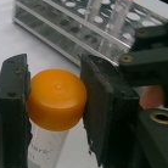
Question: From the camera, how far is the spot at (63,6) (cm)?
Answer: I'd estimate 33.4 centimetres.

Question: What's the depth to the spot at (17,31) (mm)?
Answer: The camera is 394 millimetres from the spot at (17,31).

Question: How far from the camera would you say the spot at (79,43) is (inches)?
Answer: The depth is 13.5 inches.

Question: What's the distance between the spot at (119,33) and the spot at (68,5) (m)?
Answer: That's roughly 0.079 metres.

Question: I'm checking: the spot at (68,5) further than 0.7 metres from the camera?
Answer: No.

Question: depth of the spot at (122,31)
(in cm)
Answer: Around 32.5 centimetres.

